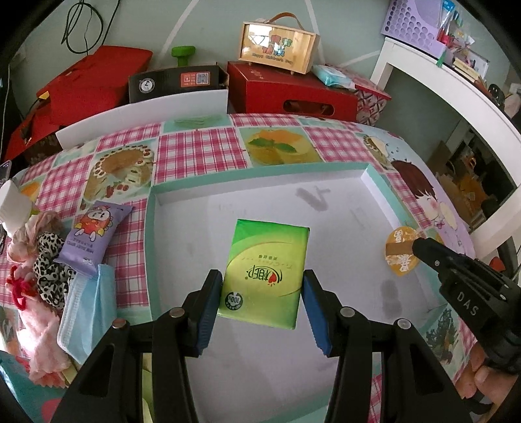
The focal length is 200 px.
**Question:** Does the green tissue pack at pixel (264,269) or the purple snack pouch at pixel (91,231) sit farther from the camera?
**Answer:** The purple snack pouch

